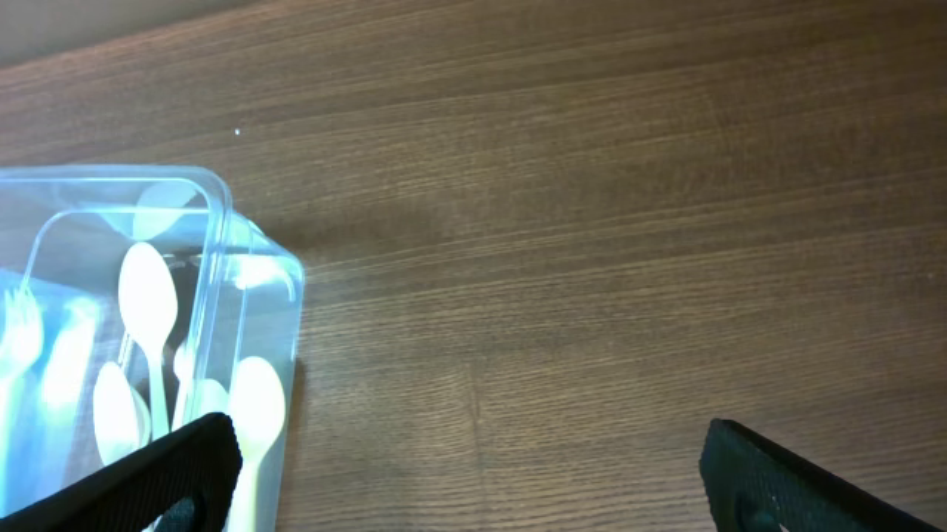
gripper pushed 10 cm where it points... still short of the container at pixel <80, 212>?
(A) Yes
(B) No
(A) Yes
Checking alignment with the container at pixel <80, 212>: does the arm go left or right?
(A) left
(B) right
(A) left
